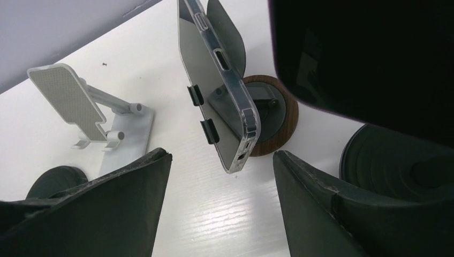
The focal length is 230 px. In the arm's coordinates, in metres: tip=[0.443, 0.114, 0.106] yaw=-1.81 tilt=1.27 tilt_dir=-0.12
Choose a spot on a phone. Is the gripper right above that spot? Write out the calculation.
Phone: pixel (212, 72)
Where the gripper would land: (230, 161)
Error right in the image ≈ -0.001 m
Error up in the image ≈ 0.055 m
Image right, in the arm's axes = (cos(yaw), sin(yaw)) = (cos(-1.81), sin(-1.81)) = (-0.237, -0.972)
Image up, in the arm's axes = (-sin(yaw), cos(yaw)) = (0.972, -0.237)
Move = error right × image right + error up × image up = -0.001 × (-0.237, -0.972) + 0.055 × (0.972, -0.237) = (0.054, -0.012) m
Goal = tip + move = (0.443, 0.114) + (0.054, -0.012) = (0.497, 0.102) m
Length of the move = √(0.054² + (-0.012)²) = 0.055 m
Lined up (within 0.02 m)? 0.055 ≥ 0.02, so no
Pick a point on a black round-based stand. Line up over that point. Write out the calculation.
Black round-based stand: pixel (399, 166)
Where the gripper would land: (230, 161)
Error right in the image ≈ 0.118 m
Error up in the image ≈ 0.001 m
Image right, in the arm's axes = (cos(yaw), sin(yaw)) = (cos(-1.81), sin(-1.81)) = (-0.237, -0.972)
Image up, in the arm's axes = (-sin(yaw), cos(yaw)) = (0.972, -0.237)
Move = error right × image right + error up × image up = 0.118 × (-0.237, -0.972) + 0.001 × (0.972, -0.237) = (-0.027, -0.115) m
Goal = tip + move = (0.443, 0.114) + (-0.027, -0.115) = (0.416, -0.001) m
Length of the move = √((-0.027)² + (-0.115)²) = 0.118 m
Lined up already (within 0.02 m)? 0.118 ≥ 0.02, so no
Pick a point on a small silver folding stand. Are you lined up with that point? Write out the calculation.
Small silver folding stand: pixel (73, 97)
Where the gripper would land: (230, 161)
Error right in the image ≈ -0.159 m
Error up in the image ≈ 0.073 m
Image right, in the arm's axes = (cos(yaw), sin(yaw)) = (cos(-1.81), sin(-1.81)) = (-0.237, -0.972)
Image up, in the arm's axes = (-sin(yaw), cos(yaw)) = (0.972, -0.237)
Move = error right × image right + error up × image up = -0.159 × (-0.237, -0.972) + 0.073 × (0.972, -0.237) = (0.109, 0.137) m
Goal = tip + move = (0.443, 0.114) + (0.109, 0.137) = (0.552, 0.251) m
Length of the move = √(0.109² + 0.137²) = 0.175 m
Lined up (within 0.02 m)? 0.175 ≥ 0.02, so no
